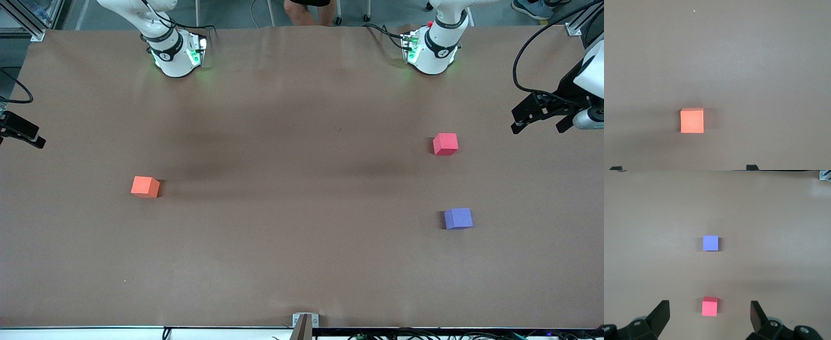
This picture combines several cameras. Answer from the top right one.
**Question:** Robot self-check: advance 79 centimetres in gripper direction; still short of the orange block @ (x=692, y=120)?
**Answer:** no

